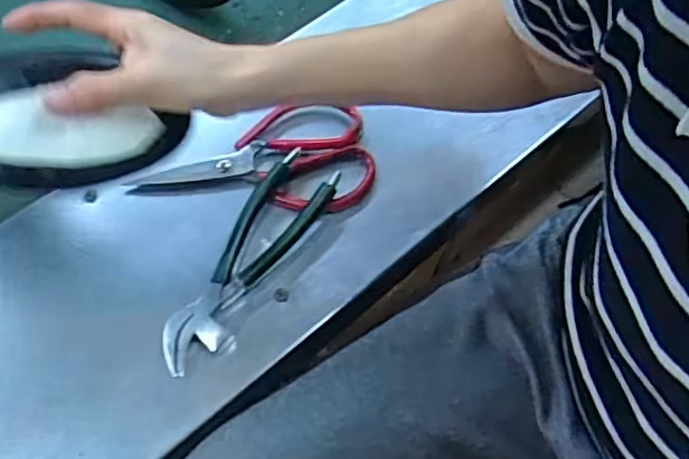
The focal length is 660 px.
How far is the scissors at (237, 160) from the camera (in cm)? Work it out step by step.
Edges: (125, 182), (373, 181)
Physical size across the view ≈ 20.7 cm
Apparent size = √((373 − 125)² + (182 − 181)²) = 248 px
Depth = focal length × physical size / apparent size = 660 × 20.7 / 248 = 55.1 cm
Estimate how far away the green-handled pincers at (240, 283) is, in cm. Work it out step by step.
Edges: (299, 151), (163, 357)
Physical size across the view ≈ 19.0 cm
Apparent size = √((299 − 163)² + (357 − 151)²) = 247 px
Depth = focal length × physical size / apparent size = 660 × 19.0 / 247 = 50.8 cm
